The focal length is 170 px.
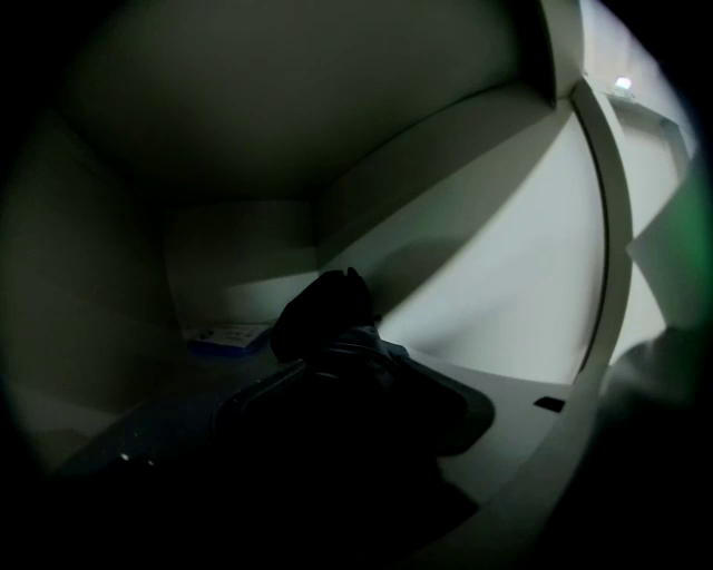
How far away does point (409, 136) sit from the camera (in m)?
0.128

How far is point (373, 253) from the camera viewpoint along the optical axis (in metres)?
0.205

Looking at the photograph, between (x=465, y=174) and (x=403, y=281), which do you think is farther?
(x=403, y=281)

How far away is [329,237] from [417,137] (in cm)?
20.5

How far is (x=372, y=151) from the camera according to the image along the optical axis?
17.0cm

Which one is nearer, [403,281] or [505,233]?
[505,233]

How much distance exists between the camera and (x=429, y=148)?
4.55 inches

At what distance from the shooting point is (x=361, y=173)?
19.4cm

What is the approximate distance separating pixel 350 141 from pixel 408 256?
140 millimetres

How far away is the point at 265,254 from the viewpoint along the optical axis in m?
0.292

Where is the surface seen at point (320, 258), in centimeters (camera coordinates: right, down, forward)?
(-7.0, -5.0, 33.3)

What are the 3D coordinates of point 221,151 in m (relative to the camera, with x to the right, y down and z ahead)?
(-0.134, -0.132, 0.115)

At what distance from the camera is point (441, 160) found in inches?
4.37

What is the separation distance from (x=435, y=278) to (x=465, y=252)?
37 millimetres

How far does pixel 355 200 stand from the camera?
21.4 cm

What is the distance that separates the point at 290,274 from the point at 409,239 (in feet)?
0.813

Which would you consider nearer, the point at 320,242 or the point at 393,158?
the point at 393,158
